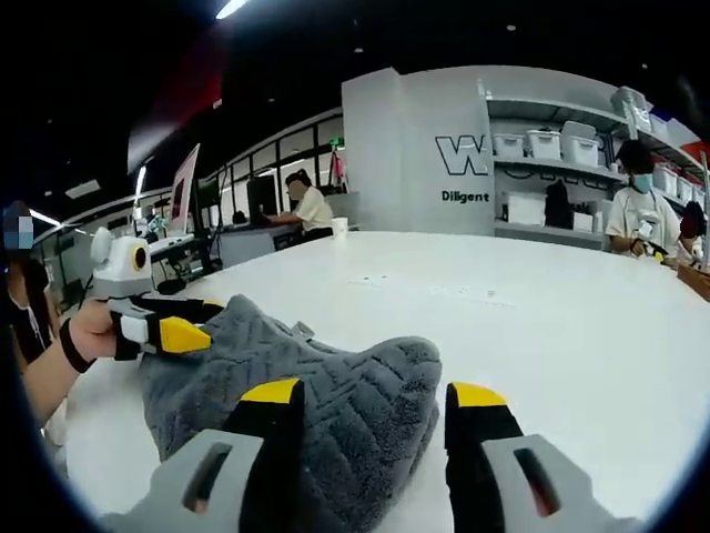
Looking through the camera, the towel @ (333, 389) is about 120 millimeters away.
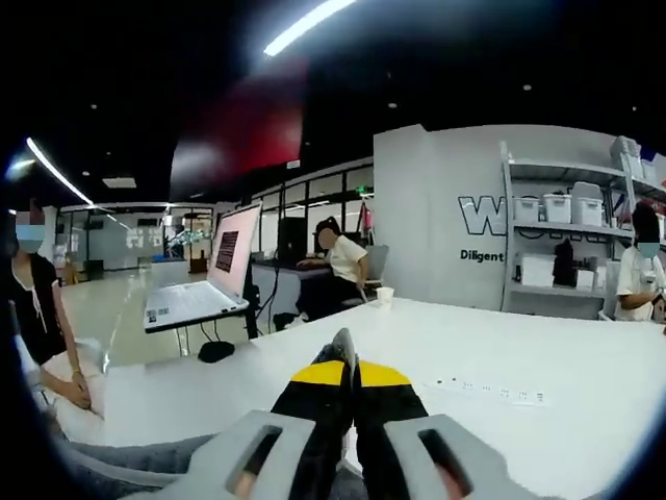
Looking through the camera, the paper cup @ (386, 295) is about 880 millimeters away.
